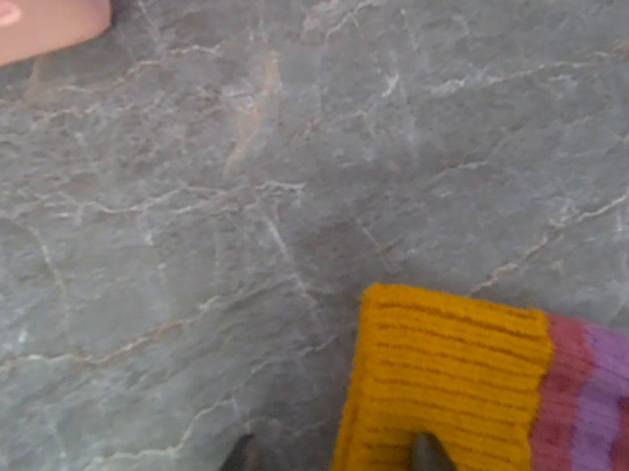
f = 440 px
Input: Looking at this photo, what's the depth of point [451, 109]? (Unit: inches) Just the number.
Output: 4.0
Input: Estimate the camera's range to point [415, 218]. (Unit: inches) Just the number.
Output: 4.0
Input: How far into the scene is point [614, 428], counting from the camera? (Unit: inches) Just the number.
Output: 3.6
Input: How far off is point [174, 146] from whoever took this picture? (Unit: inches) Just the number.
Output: 4.1
